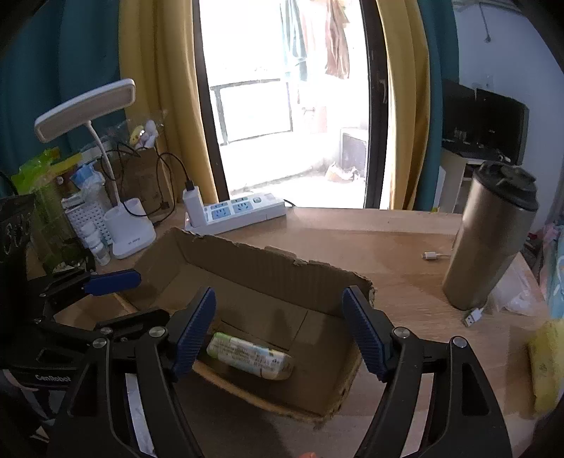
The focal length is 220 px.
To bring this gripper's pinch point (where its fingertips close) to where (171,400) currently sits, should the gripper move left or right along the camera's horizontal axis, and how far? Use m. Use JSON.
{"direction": "left", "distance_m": 0.032}

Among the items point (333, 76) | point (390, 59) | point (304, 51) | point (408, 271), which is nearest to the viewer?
point (408, 271)

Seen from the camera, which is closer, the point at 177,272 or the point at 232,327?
the point at 232,327

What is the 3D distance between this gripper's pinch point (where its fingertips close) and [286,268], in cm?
8.8

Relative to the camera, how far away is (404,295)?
0.747 feet

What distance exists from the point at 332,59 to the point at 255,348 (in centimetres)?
162.6

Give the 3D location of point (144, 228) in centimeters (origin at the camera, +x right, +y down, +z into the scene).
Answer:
(-28.1, -0.4, 39.4)

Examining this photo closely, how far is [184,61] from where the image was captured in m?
0.36

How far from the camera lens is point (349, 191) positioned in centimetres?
184.0

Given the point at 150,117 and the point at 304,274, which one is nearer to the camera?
the point at 304,274

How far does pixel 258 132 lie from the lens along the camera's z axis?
1.64 metres

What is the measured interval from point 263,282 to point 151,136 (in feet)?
1.31

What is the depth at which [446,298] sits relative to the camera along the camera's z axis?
0.20 meters

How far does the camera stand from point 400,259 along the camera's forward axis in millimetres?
277

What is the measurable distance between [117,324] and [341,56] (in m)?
1.66

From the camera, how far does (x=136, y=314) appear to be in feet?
0.36

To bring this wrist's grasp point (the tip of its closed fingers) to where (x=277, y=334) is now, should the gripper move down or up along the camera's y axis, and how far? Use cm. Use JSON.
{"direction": "down", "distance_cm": 7.3}

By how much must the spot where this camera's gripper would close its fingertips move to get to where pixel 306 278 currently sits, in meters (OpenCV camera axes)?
(0.027, 0.011, 0.081)

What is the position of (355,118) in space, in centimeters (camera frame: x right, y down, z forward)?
(55.6, -80.6, 135.1)

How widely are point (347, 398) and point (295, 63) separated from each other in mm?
1541

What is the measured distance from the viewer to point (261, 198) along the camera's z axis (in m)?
0.42

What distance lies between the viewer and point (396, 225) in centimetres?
34.4

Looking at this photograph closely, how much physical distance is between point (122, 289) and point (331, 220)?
13.23 inches

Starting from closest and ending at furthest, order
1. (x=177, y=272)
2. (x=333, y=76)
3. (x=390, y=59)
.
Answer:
(x=177, y=272) < (x=390, y=59) < (x=333, y=76)

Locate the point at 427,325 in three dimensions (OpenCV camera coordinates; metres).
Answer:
(0.167, 0.108, 0.186)

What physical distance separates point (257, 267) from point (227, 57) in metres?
1.63

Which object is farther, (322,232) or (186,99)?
(186,99)
